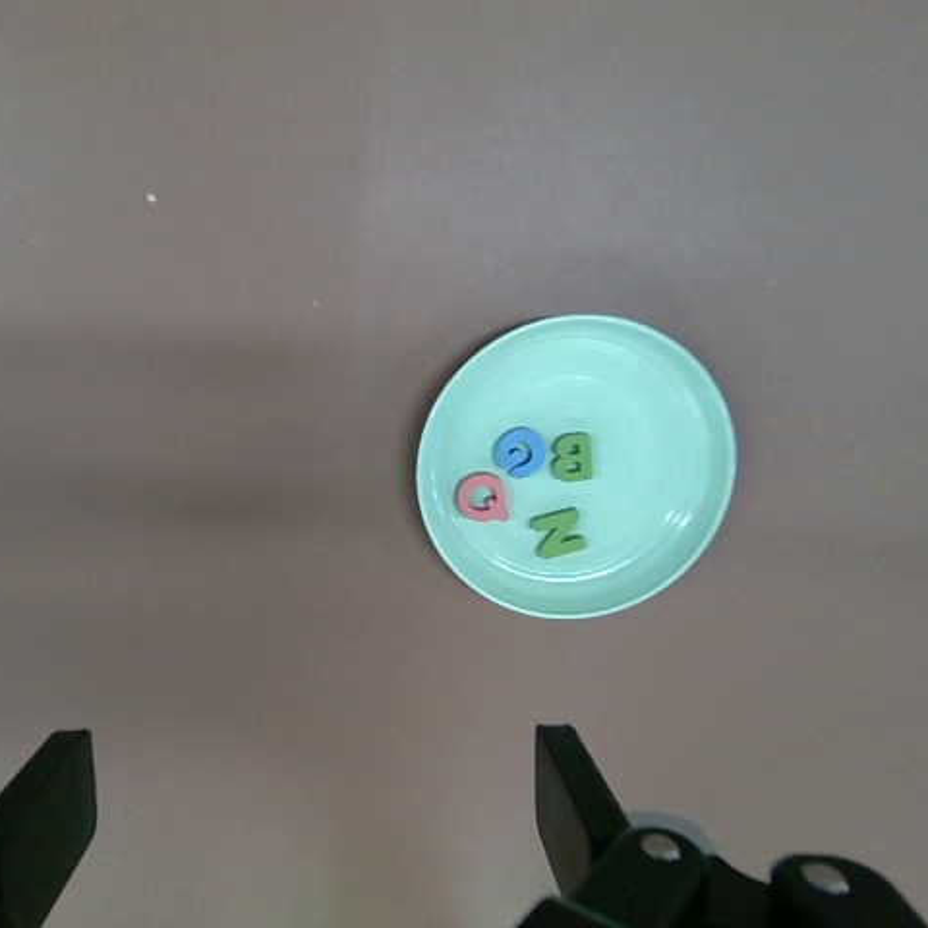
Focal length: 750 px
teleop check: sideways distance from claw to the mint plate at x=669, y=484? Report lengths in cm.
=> right 21cm
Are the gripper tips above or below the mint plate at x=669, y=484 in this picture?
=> below
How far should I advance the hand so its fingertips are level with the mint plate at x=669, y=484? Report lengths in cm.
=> 32cm
